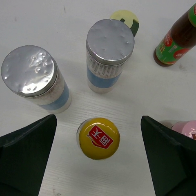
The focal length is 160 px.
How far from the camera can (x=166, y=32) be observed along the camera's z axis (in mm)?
365

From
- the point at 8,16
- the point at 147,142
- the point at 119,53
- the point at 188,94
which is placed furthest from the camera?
the point at 8,16

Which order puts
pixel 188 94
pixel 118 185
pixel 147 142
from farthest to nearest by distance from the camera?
pixel 188 94
pixel 118 185
pixel 147 142

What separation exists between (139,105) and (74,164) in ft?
0.554

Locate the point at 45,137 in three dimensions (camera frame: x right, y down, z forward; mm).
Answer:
(-41, 31, 126)

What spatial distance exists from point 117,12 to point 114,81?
0.349 ft

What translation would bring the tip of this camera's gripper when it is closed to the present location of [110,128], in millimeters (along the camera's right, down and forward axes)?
(9, 4, -28)

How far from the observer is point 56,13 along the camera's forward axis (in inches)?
14.26

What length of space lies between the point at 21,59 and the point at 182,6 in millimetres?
404

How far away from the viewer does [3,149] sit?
75mm

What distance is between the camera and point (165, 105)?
32.4 cm

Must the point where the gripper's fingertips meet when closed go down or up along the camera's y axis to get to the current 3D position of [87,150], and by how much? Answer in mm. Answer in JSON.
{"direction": "down", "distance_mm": 20}

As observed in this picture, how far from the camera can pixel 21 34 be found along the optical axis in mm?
345

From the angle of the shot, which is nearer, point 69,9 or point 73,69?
point 73,69

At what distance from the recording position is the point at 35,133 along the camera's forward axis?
108mm

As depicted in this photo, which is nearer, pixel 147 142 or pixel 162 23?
pixel 147 142

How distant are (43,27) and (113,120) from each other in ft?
0.822

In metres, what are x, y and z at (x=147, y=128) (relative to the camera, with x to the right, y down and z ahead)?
(0.041, 0.025, 0.128)

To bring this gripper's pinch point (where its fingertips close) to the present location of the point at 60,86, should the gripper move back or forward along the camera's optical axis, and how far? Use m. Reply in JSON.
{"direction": "forward", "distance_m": 0.058}

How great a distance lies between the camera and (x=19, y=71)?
169mm

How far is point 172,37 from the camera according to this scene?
0.876 ft

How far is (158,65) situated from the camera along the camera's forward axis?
344 mm

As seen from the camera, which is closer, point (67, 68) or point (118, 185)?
point (118, 185)

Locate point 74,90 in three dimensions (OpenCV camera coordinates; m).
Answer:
(-0.048, -0.016, 0.323)

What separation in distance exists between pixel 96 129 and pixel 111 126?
11 mm

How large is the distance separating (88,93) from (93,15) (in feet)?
0.602

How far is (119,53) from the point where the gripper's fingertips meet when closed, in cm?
8.2
